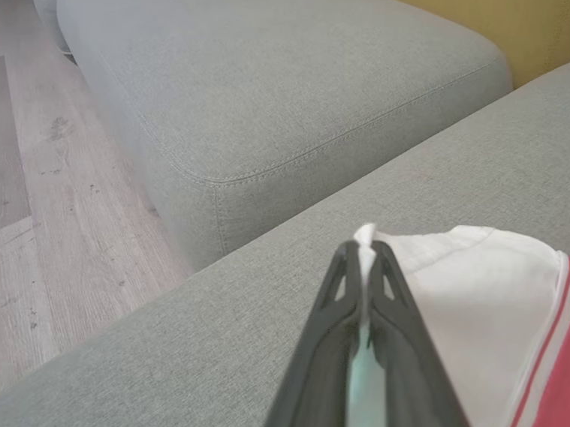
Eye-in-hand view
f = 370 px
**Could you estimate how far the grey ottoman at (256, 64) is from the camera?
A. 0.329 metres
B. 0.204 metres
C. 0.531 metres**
C

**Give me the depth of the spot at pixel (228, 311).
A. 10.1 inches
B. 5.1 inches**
A

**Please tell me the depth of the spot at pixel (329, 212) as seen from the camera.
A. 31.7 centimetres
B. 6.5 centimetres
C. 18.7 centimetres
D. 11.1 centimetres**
A

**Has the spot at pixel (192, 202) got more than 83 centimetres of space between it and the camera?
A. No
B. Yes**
A

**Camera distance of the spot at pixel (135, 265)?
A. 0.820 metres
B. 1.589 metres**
A

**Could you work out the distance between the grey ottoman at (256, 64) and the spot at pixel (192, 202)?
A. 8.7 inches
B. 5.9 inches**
A

